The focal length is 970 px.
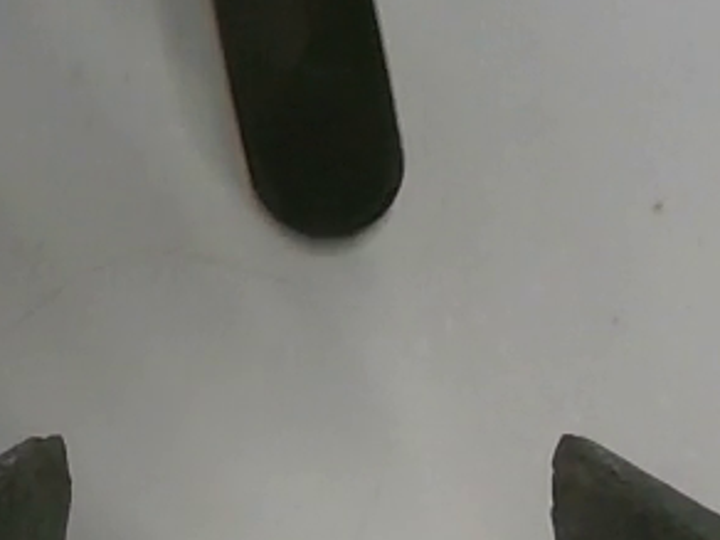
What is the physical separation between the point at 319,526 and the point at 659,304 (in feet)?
0.333

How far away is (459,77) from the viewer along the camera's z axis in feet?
0.747

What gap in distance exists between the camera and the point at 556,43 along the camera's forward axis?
22.8cm

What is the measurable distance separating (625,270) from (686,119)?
0.038 meters

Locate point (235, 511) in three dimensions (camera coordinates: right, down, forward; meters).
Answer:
(-0.032, 0.062, 0.241)

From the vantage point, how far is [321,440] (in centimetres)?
24.0

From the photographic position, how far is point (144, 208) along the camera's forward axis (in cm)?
22.7

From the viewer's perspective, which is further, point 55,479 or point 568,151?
point 568,151

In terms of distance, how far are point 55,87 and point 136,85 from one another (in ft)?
0.061

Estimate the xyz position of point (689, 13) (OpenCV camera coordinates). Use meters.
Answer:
(0.075, -0.058, 0.229)

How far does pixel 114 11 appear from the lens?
0.219 m

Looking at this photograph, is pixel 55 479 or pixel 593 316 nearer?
pixel 55 479

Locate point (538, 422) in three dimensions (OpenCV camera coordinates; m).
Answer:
(0.045, 0.039, 0.243)

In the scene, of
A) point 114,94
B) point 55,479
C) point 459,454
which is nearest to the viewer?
point 55,479

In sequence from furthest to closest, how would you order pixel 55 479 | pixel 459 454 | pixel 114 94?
1. pixel 459 454
2. pixel 114 94
3. pixel 55 479

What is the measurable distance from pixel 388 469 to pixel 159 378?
6.2 centimetres

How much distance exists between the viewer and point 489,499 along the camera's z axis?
24.6cm

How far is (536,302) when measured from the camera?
0.781ft

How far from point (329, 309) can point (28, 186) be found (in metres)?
0.076

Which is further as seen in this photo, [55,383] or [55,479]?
[55,383]

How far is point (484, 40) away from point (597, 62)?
2.7cm

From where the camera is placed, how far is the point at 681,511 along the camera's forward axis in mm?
109

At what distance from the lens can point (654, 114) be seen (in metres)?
0.233
